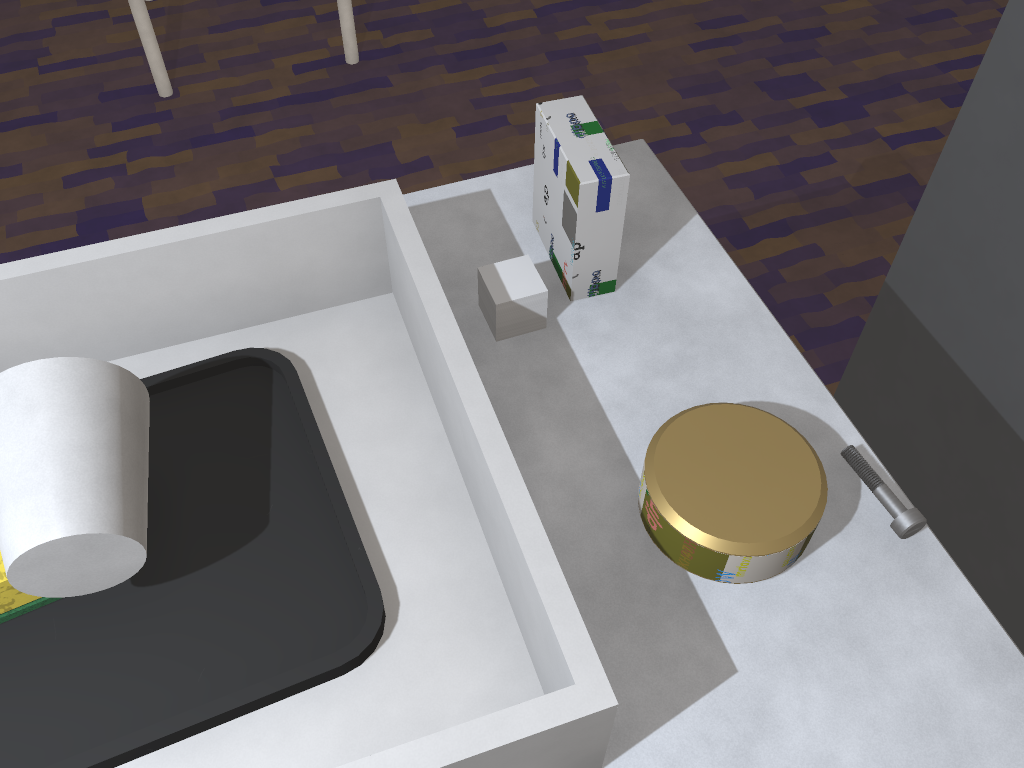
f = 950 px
Is the can at (731, 492) more distant from the camera than 80 cm? Answer: no
Is the block at (512, 297) more distant from the camera than 32 cm? Answer: yes
Is the bolt at (900, 514) more distant from the camera than 20 cm? Answer: yes
Is the box at (578, 196) more distant from the camera than 90 cm? Answer: no
Is point (397, 202) more distant from the camera than 94 cm? Answer: no
Is point (786, 319) more distant from the camera than 80 cm? Answer: yes
Find the distance between point (254, 572) and the camera. Answer: 43.8 cm
Looking at this photo, would you say point (933, 187) is nearer to the camera than point (249, 294)? Answer: no
